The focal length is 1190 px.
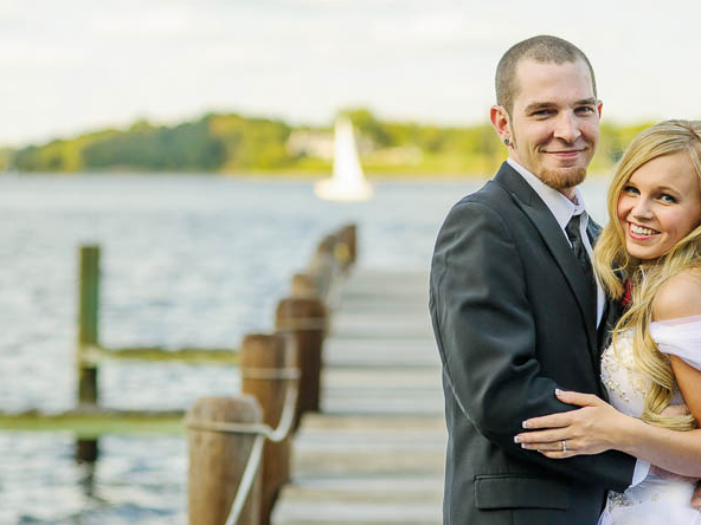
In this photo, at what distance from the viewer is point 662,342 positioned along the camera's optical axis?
270 centimetres

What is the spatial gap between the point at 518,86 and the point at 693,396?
2.74ft

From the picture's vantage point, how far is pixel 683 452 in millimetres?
2682

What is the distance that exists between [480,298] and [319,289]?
9.49 m

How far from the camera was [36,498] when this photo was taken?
1258cm

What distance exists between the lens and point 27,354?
22.9m

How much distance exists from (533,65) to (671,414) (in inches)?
34.8

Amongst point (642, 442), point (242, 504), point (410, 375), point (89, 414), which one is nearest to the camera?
point (642, 442)

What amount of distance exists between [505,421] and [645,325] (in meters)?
0.44

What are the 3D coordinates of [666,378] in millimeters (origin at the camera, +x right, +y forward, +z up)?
(736, 2748, -272)

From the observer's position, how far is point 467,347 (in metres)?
2.64

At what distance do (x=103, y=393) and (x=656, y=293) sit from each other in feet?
53.5

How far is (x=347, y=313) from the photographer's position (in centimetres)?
1534

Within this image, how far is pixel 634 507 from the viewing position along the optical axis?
280 centimetres

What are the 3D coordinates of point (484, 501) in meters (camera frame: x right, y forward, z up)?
(0.31, 2.72, -0.55)

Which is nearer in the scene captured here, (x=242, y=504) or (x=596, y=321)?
(x=596, y=321)

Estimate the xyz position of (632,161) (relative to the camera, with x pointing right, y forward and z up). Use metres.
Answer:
(0.68, 2.84, 0.24)

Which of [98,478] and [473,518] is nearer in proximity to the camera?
[473,518]

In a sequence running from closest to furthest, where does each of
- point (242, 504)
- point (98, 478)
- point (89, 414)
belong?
1. point (242, 504)
2. point (89, 414)
3. point (98, 478)

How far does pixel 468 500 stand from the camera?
2.77 metres

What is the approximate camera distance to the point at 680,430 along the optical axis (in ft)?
8.93

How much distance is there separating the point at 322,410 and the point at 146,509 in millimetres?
3815

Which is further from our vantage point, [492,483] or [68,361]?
[68,361]
